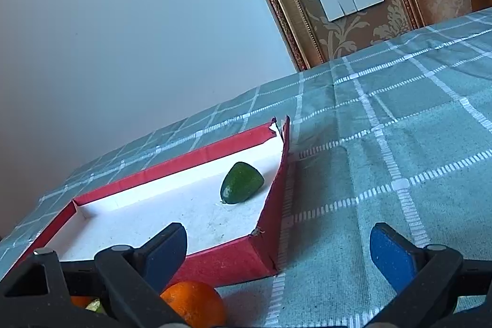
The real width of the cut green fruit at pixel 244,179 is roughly 0.029 m.
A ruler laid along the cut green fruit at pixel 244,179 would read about 0.041 m.
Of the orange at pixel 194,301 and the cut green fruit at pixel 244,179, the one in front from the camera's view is the orange.
